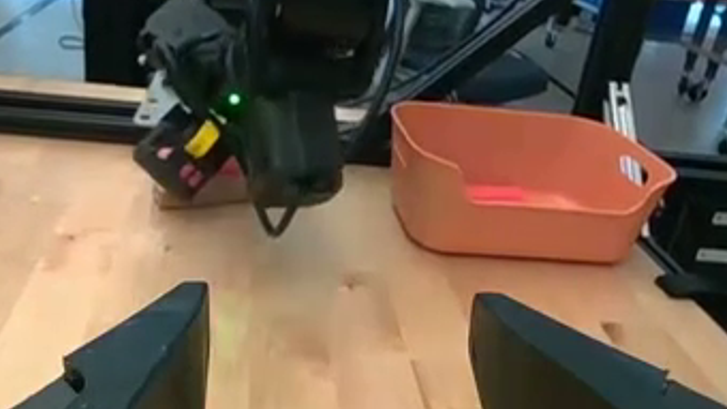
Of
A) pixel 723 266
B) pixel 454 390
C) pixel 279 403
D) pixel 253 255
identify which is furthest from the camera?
pixel 723 266

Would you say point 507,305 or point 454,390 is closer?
point 507,305

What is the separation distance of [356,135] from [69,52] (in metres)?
3.194

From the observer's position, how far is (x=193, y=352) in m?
0.085

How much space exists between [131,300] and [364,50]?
0.210m

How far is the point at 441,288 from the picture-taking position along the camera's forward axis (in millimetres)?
491

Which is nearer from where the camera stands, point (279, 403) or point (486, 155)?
point (279, 403)

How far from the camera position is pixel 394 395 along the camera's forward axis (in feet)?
1.243

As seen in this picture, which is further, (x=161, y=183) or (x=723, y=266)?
(x=723, y=266)

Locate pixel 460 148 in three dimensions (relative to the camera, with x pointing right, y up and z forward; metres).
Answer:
(0.085, 0.050, 0.636)

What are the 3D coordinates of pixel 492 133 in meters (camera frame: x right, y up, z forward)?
(0.114, 0.063, 0.637)

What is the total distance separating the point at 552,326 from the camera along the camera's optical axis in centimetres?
9.2

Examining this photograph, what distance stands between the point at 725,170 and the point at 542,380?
2.545 feet

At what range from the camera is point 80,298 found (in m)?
0.406

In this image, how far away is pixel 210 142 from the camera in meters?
0.505

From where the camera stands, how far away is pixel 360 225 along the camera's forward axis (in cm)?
55.9

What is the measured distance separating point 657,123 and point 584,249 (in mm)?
3222

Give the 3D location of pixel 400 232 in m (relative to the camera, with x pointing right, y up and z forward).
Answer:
(0.028, -0.022, 0.559)

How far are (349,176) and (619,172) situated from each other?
9.14 inches

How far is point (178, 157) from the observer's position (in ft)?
1.620

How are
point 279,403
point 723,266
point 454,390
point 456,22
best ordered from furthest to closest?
1. point 456,22
2. point 723,266
3. point 454,390
4. point 279,403

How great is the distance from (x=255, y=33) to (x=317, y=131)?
6.9 centimetres

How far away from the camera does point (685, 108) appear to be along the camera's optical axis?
12.467ft
